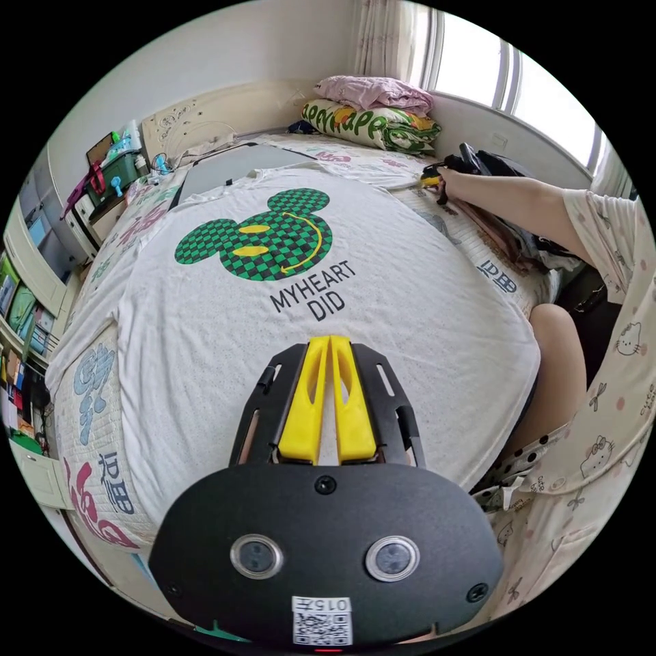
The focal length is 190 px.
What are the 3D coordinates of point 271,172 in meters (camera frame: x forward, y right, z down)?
(0.489, -0.194, -0.543)

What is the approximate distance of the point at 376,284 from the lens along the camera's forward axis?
27.0 centimetres

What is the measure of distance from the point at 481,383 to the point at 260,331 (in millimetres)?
300

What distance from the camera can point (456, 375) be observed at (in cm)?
21.1

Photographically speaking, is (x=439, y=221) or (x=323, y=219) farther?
(x=439, y=221)

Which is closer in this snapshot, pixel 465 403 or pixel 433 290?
pixel 465 403

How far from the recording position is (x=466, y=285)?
0.284 meters

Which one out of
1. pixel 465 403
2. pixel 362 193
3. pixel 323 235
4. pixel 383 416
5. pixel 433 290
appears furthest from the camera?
pixel 362 193

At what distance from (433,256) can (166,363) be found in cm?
47.0

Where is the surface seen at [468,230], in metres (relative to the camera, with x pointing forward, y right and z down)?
(0.427, 0.409, -0.306)

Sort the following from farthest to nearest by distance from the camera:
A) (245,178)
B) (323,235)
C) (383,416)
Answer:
(245,178), (323,235), (383,416)

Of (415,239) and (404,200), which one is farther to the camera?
(404,200)

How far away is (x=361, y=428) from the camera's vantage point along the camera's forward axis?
0.224 feet

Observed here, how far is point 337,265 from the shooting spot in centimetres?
28.4

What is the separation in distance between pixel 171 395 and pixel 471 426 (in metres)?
0.376

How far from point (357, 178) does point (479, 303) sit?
0.543 metres

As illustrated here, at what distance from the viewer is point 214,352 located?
0.215 meters

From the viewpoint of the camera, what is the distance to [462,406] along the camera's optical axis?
0.193 m

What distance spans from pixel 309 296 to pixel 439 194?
2.308 ft

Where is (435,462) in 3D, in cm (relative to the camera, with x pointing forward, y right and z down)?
(16.5, 11.8, 14.2)

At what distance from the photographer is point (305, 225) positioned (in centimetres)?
33.2

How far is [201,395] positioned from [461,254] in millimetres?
509

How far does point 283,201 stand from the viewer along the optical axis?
38.0 cm
